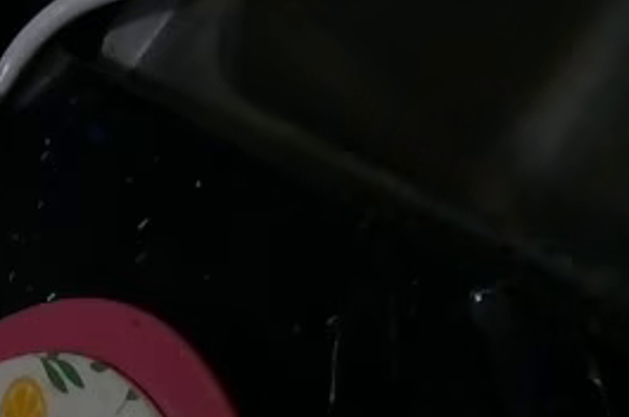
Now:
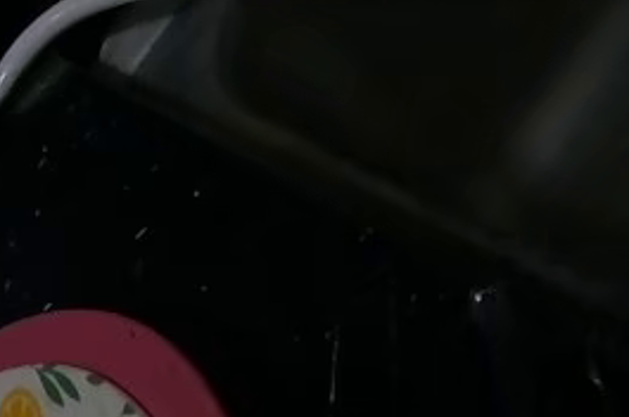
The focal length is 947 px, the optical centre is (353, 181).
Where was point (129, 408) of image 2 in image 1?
[132, 394]
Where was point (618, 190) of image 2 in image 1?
[619, 183]
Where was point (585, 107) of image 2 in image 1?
[585, 100]
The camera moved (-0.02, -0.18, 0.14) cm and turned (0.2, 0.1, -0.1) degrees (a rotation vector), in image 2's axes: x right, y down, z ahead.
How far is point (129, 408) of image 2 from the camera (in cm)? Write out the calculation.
Match in image 1: (132, 394)
Lens distortion: small
Without the rotation = (132, 394) rotated by (-0.2, -0.1, 0.1) degrees = (130, 397)
Parallax in y = 397 - 408 = -11 px
Pixels from centre = 397 - 181 = 216 px
Depth = (focal length * move down - pixels from centre * move ahead) / parallax = (947 * (-0.18) - 216 * 0.14) / (-11) = (-170.46 - 30.24) / (-11) = -200.7 / (-11) = 18.2 cm
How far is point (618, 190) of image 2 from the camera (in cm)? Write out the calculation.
Match in image 1: (619, 183)
Lens distortion: small
Without the rotation = (619, 183) rotated by (-0.2, -0.1, 0.1) degrees = (617, 187)
Parallax in y = 187 - 190 = -3 px, too small to triangulate
Estimated depth ≈ 41.7 cm
